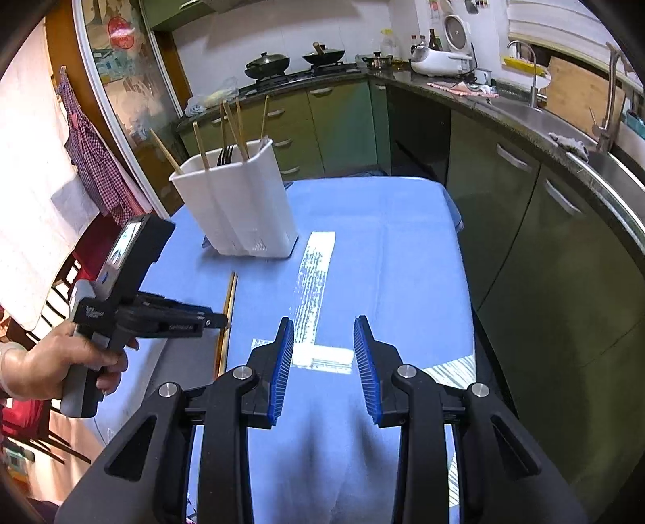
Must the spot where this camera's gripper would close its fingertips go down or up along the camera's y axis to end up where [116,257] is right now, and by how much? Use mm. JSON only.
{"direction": "up", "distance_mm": 44}

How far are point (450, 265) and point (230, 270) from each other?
0.318m

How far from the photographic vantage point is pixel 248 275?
353mm

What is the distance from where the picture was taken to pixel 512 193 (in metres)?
0.502

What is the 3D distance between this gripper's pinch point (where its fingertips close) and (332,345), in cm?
14.2

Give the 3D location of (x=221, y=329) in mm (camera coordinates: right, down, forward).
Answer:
(-128, 82, 295)

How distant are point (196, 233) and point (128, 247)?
1.054 ft

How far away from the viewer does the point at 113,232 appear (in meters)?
1.121

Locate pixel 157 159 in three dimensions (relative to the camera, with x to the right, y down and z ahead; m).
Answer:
(-0.924, -0.602, 1.089)

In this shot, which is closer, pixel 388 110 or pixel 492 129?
pixel 492 129

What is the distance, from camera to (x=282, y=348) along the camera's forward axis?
100 millimetres

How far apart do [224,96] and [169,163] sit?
65.3 centimetres

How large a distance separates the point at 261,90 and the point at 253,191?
4.956ft

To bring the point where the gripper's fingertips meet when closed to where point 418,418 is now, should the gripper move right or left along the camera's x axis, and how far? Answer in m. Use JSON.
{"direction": "right", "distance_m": 0.027}

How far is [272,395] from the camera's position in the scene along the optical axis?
7.4 cm

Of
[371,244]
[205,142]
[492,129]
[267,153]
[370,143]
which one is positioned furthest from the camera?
[370,143]

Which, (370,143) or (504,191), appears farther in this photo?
(370,143)

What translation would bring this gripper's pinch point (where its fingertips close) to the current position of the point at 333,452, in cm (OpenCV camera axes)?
(1.2, 13.9, 5.6)

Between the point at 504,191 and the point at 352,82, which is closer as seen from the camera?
the point at 504,191

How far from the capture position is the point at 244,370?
0.262ft

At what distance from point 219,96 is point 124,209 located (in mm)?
1036

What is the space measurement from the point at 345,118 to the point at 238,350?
1.620 metres

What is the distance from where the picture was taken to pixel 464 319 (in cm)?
24.5

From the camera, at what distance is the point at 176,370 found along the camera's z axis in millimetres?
268

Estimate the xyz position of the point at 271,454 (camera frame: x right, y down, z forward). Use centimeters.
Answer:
(-4.8, 18.7, 19.1)

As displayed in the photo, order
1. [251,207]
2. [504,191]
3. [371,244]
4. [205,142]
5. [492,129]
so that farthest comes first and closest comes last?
1. [205,142]
2. [504,191]
3. [492,129]
4. [371,244]
5. [251,207]

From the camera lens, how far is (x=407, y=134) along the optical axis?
41.77 inches
